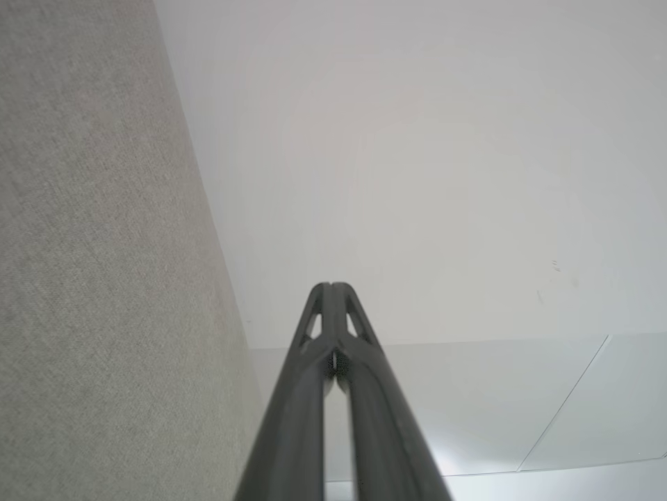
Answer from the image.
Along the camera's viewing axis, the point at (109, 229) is 211 mm out.
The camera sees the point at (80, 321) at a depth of 184 mm.
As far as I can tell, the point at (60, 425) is 171 mm from the camera.
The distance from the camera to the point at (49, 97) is 169 mm.
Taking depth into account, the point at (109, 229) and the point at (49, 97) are 79 mm apart.
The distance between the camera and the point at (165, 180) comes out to 288 mm.
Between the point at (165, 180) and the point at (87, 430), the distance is 190 mm.
